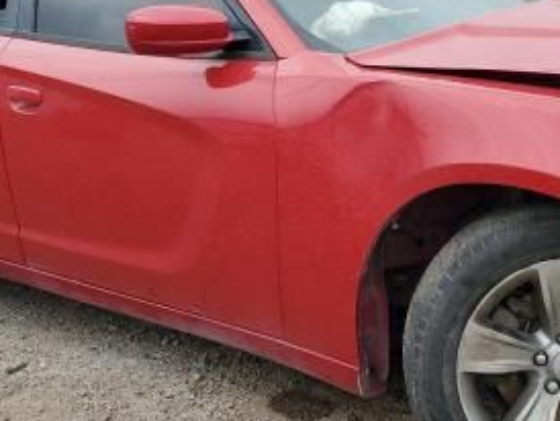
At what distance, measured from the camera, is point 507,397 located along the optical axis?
2778 millimetres

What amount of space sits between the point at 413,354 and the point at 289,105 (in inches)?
29.4

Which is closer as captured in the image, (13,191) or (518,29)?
(518,29)

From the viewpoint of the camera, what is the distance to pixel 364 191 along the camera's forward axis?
2.78 m

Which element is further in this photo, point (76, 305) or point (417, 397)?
point (76, 305)

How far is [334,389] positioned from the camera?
354cm

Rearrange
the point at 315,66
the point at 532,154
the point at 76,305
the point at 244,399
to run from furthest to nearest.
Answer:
the point at 76,305 > the point at 244,399 > the point at 315,66 > the point at 532,154

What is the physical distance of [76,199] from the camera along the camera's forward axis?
3563 mm

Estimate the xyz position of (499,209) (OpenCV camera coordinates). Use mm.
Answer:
(546, -2, 2686)

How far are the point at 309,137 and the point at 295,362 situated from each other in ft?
2.16

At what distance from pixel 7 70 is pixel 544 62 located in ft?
6.27

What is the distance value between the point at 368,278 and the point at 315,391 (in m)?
0.79

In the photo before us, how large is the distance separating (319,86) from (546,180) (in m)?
0.71

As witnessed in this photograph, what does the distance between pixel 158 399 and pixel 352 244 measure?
107 centimetres

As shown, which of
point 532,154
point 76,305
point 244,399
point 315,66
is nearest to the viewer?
point 532,154

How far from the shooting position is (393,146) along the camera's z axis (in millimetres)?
2720

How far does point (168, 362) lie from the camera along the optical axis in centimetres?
385

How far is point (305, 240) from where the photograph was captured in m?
2.94

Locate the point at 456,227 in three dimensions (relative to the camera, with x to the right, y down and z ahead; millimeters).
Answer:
(476, 47, 2918)

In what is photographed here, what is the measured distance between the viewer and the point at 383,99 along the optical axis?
275 cm

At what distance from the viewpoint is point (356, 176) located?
9.17 feet

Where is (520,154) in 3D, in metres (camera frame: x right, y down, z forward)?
(0.56, -0.13, 2.50)
